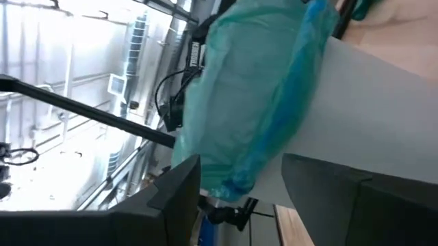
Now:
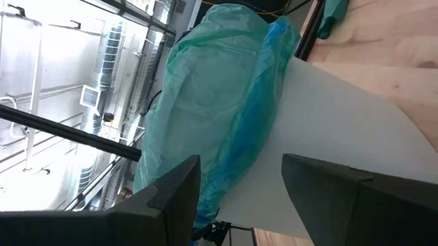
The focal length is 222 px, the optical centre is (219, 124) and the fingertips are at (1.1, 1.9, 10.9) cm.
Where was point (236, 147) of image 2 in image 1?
[278, 116]
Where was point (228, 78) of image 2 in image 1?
[271, 52]
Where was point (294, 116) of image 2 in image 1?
[335, 92]
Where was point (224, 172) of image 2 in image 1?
[264, 143]
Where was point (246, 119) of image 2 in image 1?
[288, 90]
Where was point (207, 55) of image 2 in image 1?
[246, 31]
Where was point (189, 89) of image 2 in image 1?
[231, 63]
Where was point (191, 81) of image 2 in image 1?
[234, 55]
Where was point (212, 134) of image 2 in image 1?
[254, 105]
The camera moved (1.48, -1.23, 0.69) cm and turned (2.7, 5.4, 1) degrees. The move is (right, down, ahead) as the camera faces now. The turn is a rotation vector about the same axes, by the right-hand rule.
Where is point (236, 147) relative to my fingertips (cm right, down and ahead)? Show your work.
In image 1: (278, 116)
Lens distortion: small
With the camera's turn undone = (278, 116) rotated by (-2.7, -5.4, -1) degrees = (256, 126)
Parallax in y = 126 - 147 = -21 px
Pixels from centre = 126 - 124 = 2 px
Depth = (focal length · move down - pixels from centre · move ahead) / parallax = (222 · (-1.23) - 2 · 0.69) / (-21) = (-273.06 - 1.38) / (-21) = -274.44 / (-21) = 13.1 cm
Right of the camera = (x - centre x) · depth / focal length = (236 - 219) · 13.1 / 222 = 1.0 cm
Down from the camera = (y - centre y) · depth / focal length = (147 - 124) · 13.1 / 222 = 1.4 cm
Offset = (right, down, depth) - fingertips = (1.0, 1.4, 13.1) - (1.1, 1.9, 10.9) = (-0.1, -0.5, 2.2) cm
Would the fingertips close on that exact spot? no
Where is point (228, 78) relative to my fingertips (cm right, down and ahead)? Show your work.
In image 1: (271, 52)
Lens distortion: small
With the camera's turn undone = (271, 52) rotated by (-2.7, -5.4, -1) degrees = (248, 64)
Parallax in x = 248 - 228 = 20 px
Pixels from centre = 248 - 219 = 29 px
Depth = (focal length · move right - pixels from centre · move ahead) / parallax = (222 · 1.48 - 29 · 0.69) / 20 = (328.56 - 20.01) / 20 = 308.55 / 20 = 15.4 cm
Right of the camera = (x - centre x) · depth / focal length = (228 - 219) · 15.4 / 222 = 0.6 cm
Down from the camera = (y - centre y) · depth / focal length = (78 - 124) · 15.4 / 222 = -3.2 cm
Offset = (right, down, depth) - fingertips = (0.6, -3.2, 15.4) - (1.1, 1.9, 10.9) = (-0.5, -5.1, 4.5) cm
Would the fingertips close on that exact spot? no
